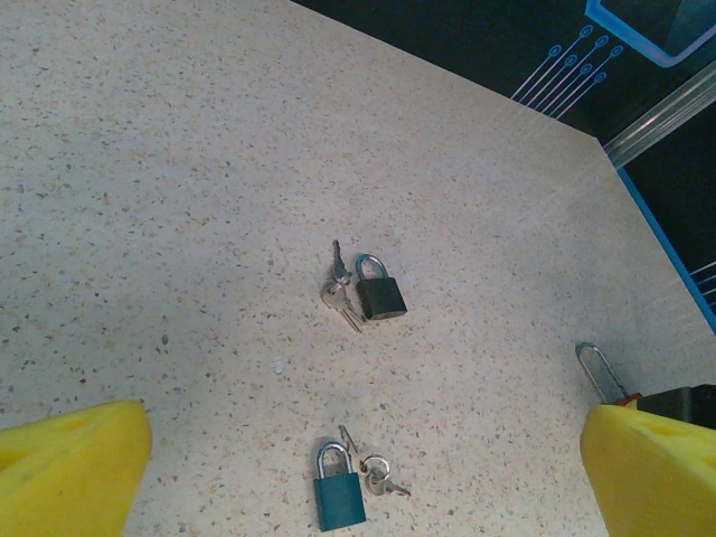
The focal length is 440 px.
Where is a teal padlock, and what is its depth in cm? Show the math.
Pixel: (338, 493)
Endpoints: (314, 488), (360, 480)
Size in pixels = √((360 - 314)² + (488 - 480)²) = 47 px
Real size ≈ 2.5 cm
Depth = focal length × real size / size in pixels = 440 × 2.5 / 47 = 23.4 cm
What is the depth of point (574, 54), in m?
0.62
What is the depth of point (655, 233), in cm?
71.8
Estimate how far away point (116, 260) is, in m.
0.24
